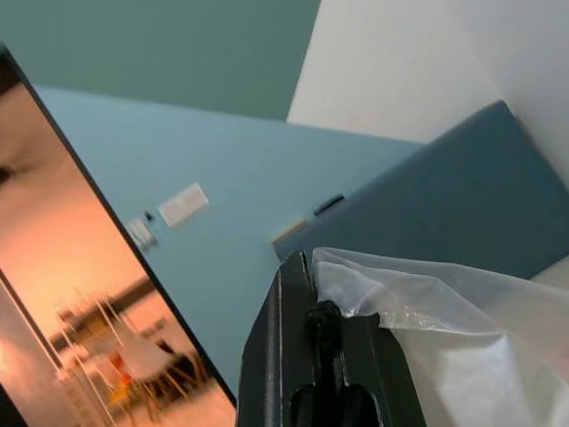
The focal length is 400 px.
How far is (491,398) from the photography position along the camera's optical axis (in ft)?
0.266

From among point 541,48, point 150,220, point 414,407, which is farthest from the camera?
point 150,220

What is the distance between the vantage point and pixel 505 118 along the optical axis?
0.926m

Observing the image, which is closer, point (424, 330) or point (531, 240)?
point (424, 330)

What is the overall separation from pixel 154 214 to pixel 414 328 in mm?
1157

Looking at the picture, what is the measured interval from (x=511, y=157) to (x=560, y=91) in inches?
6.37

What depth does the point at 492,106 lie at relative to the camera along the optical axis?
3.079 feet

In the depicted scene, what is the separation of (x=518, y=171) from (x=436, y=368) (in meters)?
0.993

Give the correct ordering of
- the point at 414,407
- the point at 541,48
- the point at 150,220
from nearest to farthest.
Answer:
the point at 414,407, the point at 541,48, the point at 150,220

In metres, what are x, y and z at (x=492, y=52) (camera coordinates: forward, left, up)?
(0.890, -0.463, 0.359)

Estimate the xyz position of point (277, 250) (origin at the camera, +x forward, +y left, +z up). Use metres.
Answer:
(1.036, 0.019, -0.095)

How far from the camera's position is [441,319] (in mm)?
80

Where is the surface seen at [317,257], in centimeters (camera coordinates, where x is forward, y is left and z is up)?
(10.6, -0.9, -1.2)

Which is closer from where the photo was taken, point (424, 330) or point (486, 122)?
point (424, 330)

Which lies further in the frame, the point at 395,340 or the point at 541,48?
the point at 541,48

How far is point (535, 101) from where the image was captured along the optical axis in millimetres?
873

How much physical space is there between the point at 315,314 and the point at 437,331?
25 mm

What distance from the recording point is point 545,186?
920 millimetres

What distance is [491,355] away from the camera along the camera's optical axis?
78 millimetres

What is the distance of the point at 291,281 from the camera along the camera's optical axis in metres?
0.090

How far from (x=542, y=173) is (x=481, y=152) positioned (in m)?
0.140

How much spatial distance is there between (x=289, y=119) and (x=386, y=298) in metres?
1.048

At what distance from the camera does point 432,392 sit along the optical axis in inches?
3.26
